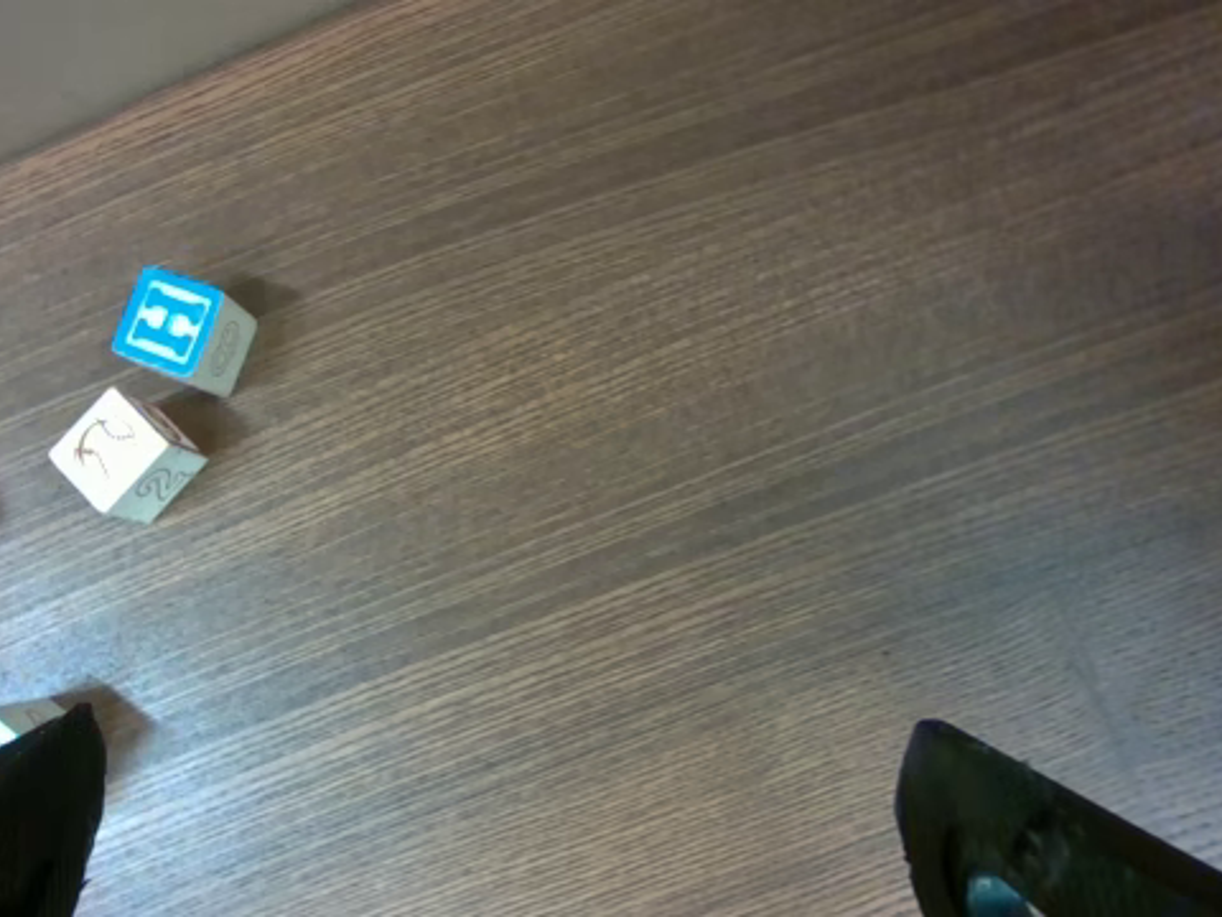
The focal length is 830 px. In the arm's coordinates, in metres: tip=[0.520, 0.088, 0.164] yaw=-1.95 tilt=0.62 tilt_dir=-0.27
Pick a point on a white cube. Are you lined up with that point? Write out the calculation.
White cube: at (128, 457)
Where the gripper would land if lowered straight down: (545, 665)
Gap right in the image ≈ -0.130 m
Gap up in the image ≈ 0.064 m
Image right, in the arm's axes = (cos(yaw), sin(yaw)) = (cos(-1.95), sin(-1.95)) = (-0.370, -0.929)
Image up, in the arm's axes = (-sin(yaw), cos(yaw)) = (0.929, -0.370)
Move = gap right * image right + gap up * image up = -0.130 * (-0.370, -0.929) + 0.064 * (0.929, -0.370) = (0.108, 0.097) m
Goal = tip + move = (0.520, 0.088) + (0.108, 0.097) = (0.628, 0.185) m
Length of the move = sqrt(0.108^2 + 0.097^2) = 0.145 m
Lined up (within 0.02 m)? 0.145 >= 0.02, so no
